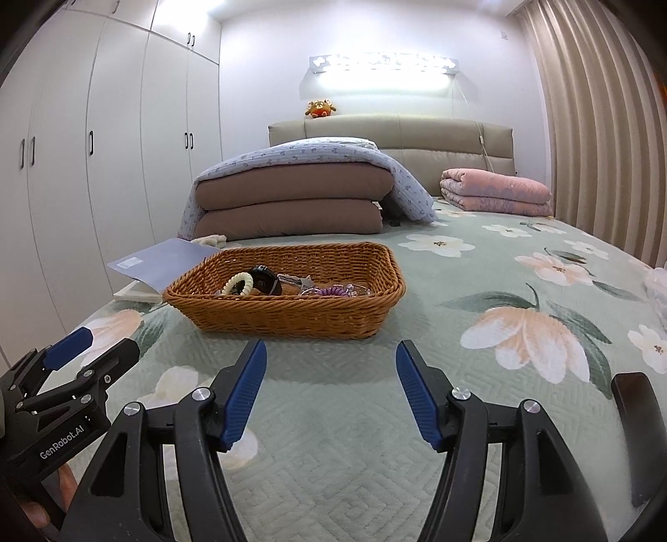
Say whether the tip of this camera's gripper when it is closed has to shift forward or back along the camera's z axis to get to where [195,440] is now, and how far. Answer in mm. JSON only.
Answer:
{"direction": "back", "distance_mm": 79}

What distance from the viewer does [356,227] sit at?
2.386ft

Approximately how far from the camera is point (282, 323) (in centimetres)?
27.0

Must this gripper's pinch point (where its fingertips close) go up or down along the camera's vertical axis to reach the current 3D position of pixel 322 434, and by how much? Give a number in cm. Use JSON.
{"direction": "down", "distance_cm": 8.1}

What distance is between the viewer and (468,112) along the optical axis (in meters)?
1.515

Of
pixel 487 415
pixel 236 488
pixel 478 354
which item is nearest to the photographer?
pixel 487 415

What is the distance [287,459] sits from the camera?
0.146 meters

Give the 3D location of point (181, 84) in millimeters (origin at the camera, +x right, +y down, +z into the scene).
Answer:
(-1070, -1371, 1184)

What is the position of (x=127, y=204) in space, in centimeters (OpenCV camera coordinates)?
(-108.9, -38.9, 99.6)

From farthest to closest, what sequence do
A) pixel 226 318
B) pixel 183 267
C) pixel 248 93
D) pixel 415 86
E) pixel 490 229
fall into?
pixel 248 93 → pixel 415 86 → pixel 490 229 → pixel 183 267 → pixel 226 318

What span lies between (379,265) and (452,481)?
32.7 cm

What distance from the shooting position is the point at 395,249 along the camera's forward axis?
57.5 centimetres

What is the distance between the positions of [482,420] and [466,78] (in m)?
2.373

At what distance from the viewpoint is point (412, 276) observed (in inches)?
16.80

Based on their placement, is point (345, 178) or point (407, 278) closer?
point (407, 278)

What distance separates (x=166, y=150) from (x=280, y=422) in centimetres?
173.1

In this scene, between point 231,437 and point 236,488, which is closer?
point 231,437

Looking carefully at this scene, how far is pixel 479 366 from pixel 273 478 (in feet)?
0.682

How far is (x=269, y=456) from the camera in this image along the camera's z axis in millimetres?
148

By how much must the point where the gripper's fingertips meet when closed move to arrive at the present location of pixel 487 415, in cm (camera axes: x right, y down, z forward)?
(4.7, 0.6, -6.9)

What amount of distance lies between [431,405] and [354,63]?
2178mm

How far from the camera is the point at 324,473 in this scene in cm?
13.5

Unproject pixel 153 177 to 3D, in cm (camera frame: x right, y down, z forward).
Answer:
(-106.6, -59.4, 116.5)

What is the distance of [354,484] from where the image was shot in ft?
0.413

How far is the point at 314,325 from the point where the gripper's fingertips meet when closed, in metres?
0.141

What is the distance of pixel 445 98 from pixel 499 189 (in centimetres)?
106.0

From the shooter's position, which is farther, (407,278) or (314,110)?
(314,110)
